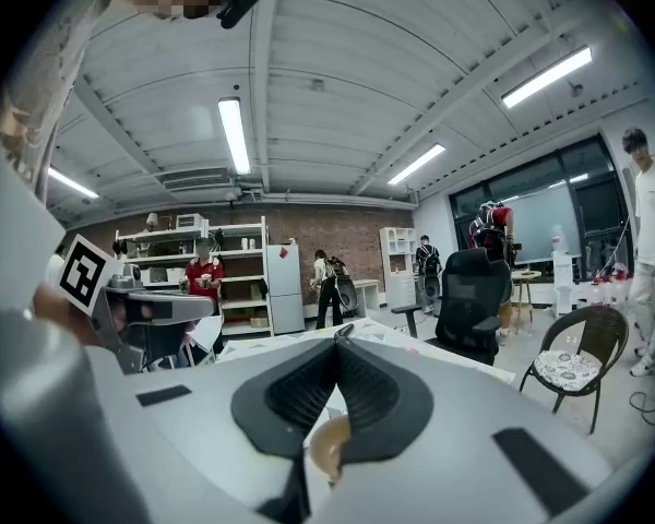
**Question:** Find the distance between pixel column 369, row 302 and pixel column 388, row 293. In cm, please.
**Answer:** 66 cm

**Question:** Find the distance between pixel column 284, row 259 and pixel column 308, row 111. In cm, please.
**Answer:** 212 cm

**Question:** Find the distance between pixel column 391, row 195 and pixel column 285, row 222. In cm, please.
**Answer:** 278 cm

